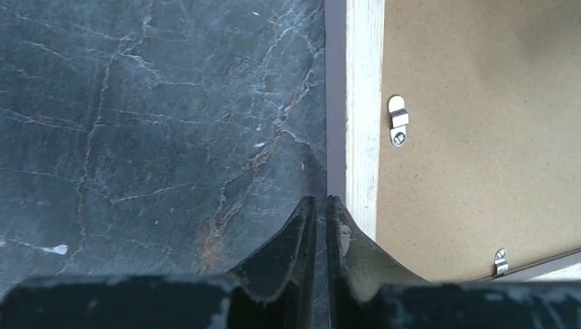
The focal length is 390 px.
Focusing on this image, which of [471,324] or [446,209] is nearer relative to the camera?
[471,324]

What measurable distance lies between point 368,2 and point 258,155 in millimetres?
73

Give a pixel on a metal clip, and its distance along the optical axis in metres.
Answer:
(398, 118), 0.165 metres

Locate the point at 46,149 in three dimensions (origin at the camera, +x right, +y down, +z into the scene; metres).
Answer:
(-0.084, -0.005, 0.142)

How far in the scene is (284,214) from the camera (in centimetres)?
17.8

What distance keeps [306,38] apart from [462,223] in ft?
0.414

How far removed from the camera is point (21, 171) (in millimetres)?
142

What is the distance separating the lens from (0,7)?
12.4cm

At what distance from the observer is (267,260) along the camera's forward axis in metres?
0.087

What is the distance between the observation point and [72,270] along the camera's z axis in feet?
0.526

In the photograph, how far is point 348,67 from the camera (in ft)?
0.460

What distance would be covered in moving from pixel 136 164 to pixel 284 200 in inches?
2.43

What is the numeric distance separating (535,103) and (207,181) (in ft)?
0.539

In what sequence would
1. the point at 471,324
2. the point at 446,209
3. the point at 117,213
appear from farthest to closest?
the point at 446,209
the point at 117,213
the point at 471,324

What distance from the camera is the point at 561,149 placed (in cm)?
20.4

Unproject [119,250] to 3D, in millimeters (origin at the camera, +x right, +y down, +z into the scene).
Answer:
(-68, 34, 163)

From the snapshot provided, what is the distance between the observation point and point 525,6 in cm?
16.6

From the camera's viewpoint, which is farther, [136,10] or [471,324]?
[136,10]
